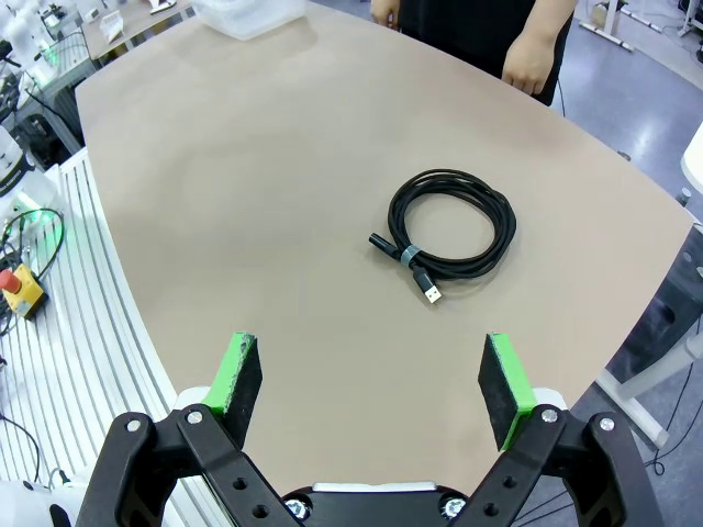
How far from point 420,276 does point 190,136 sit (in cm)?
42.7

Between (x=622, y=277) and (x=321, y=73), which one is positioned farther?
(x=321, y=73)

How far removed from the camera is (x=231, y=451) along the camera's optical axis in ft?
0.264

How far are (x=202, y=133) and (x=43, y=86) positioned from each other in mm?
1578

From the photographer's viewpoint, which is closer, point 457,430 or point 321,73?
point 457,430

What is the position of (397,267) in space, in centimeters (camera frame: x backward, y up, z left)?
(-39.3, 0.6, -4.3)

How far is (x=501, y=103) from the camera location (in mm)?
507

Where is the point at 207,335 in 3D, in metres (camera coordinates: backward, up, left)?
(-0.378, -0.063, 0.148)

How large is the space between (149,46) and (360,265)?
90.1 cm

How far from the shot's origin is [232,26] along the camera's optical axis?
67.8 cm

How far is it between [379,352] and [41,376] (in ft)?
2.053

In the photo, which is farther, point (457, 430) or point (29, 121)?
point (29, 121)

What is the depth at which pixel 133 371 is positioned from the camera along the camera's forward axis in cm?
52.7

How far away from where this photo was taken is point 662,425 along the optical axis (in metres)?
0.964

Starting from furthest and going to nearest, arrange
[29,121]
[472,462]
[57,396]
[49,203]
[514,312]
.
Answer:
[29,121], [49,203], [57,396], [514,312], [472,462]

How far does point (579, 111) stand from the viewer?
69.70 inches

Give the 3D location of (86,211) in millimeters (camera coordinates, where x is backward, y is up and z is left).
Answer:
(-736, 137, 595)

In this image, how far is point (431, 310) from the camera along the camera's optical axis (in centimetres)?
36.5

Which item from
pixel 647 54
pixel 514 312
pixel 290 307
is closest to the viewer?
pixel 514 312

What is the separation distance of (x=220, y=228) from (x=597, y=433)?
43.8cm

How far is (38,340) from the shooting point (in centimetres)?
57.8

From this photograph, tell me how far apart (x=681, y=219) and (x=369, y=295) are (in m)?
0.411

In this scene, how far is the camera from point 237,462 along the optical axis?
7.6cm
